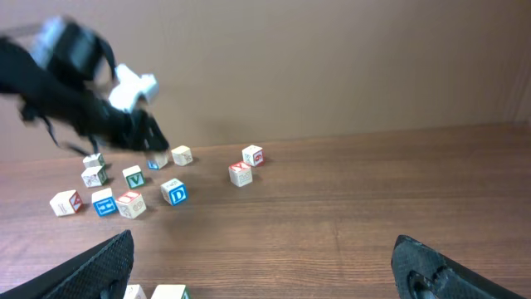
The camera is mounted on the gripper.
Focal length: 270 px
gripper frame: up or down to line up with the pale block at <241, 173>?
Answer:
Down.
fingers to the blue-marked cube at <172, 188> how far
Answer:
About 37.4 centimeters.
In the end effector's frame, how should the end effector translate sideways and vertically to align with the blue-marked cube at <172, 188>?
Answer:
Left 15.0 centimeters / down 16.9 centimeters.
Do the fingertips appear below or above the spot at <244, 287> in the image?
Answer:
Above.
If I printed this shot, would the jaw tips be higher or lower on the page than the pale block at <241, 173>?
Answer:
Lower.
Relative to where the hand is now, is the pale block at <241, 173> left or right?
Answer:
Left.
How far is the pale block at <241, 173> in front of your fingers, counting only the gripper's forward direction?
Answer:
About 33.3 centimeters.
